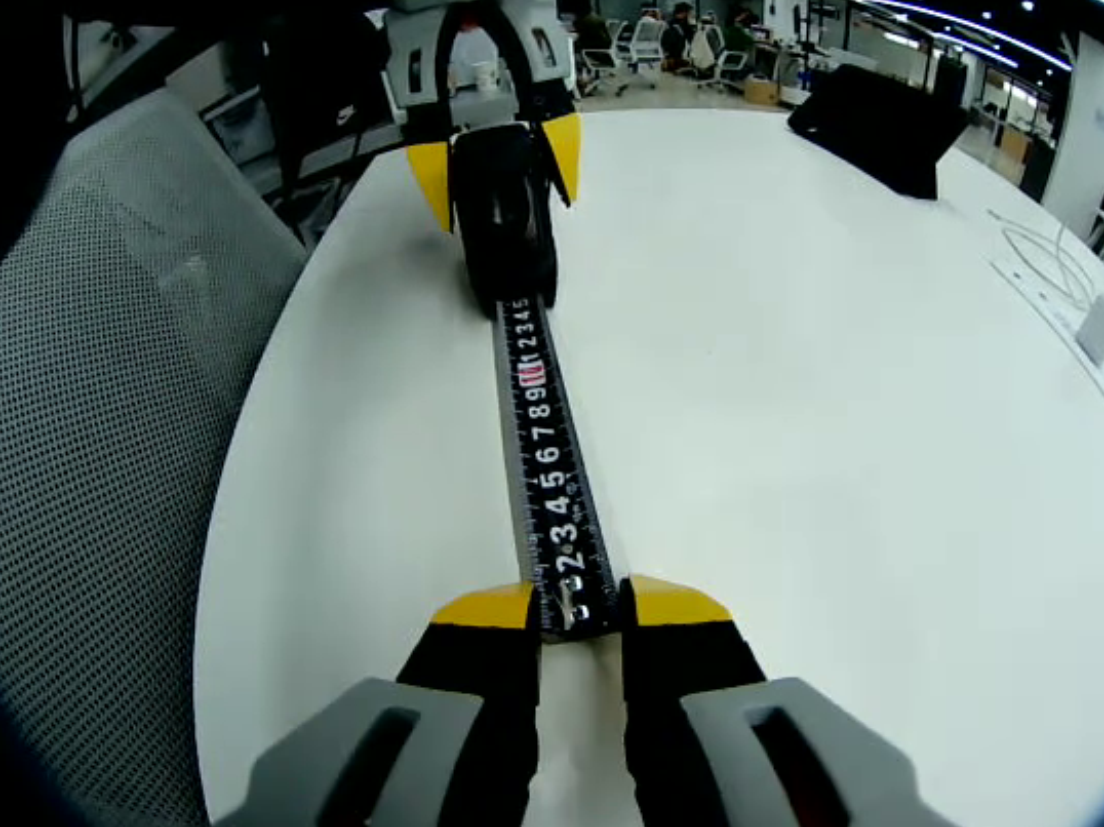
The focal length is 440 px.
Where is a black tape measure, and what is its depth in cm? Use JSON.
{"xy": [567, 567], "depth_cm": 12.2}
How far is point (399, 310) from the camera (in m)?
0.233
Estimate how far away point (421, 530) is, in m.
0.142
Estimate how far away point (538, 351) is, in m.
0.183
